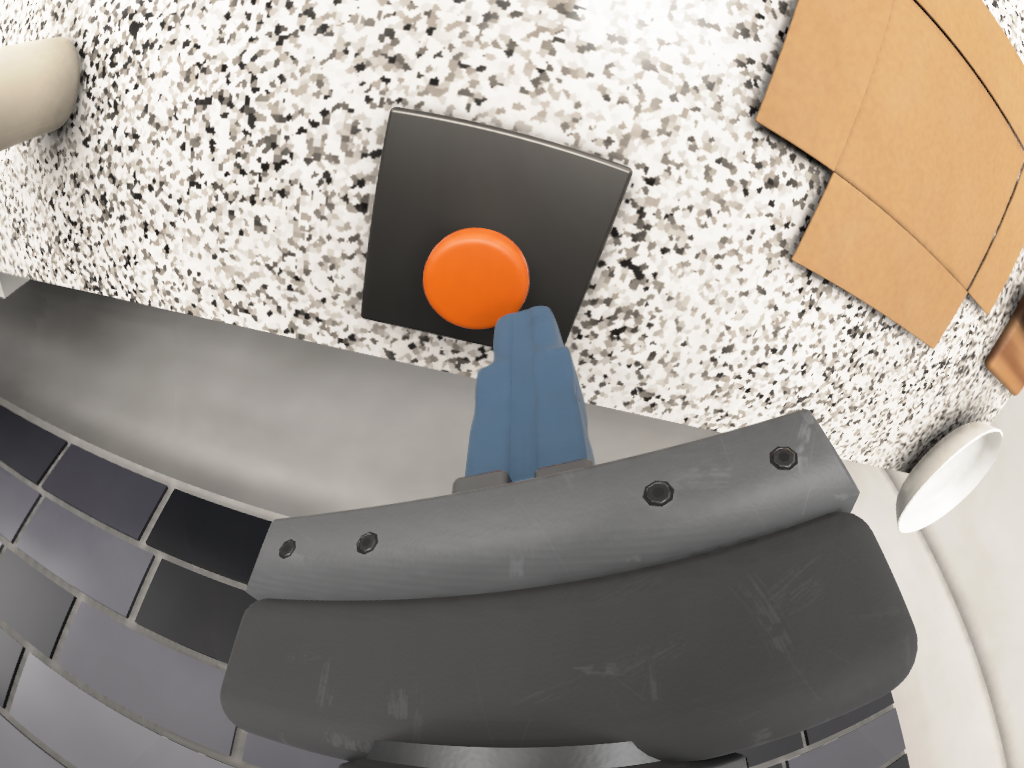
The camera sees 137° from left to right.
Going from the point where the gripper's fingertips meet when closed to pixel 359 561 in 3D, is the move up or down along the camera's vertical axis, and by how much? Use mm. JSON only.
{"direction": "down", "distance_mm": 49}

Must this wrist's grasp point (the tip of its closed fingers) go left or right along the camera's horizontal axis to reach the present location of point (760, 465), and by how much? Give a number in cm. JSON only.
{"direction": "right", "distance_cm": 3.1}

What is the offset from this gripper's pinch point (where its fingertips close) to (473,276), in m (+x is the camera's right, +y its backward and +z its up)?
(-0.022, -0.014, 0.025)

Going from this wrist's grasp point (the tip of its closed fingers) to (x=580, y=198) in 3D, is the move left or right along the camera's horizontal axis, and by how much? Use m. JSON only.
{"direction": "right", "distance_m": 0.027}

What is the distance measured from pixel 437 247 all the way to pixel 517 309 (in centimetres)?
4.2

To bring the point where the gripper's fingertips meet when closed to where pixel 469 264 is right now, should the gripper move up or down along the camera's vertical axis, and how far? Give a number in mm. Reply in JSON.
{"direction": "up", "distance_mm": 29}

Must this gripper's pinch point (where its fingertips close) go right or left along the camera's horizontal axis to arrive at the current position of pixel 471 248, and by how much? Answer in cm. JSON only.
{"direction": "left", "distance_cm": 2.2}

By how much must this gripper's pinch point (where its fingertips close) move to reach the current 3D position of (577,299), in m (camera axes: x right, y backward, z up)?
(0.029, -0.074, 0.027)

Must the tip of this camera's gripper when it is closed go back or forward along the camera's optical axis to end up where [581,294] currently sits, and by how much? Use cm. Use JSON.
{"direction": "forward", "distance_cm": 7.2}

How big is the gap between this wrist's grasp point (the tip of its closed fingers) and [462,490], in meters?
0.08

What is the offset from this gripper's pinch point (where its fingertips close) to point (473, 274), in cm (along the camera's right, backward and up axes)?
(-2.2, -1.4, 2.5)

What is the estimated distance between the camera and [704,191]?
194mm

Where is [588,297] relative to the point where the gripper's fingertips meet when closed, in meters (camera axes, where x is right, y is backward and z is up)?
(0.037, -0.082, 0.030)

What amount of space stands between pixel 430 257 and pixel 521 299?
0.134 feet

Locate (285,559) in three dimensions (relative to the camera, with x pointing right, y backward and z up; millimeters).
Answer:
(-45, -73, -35)

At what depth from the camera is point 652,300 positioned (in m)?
0.24

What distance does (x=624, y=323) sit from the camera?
24.6 centimetres

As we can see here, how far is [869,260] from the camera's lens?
20.0 centimetres

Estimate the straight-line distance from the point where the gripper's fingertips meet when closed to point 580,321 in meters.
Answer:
0.10

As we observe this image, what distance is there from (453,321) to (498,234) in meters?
0.04
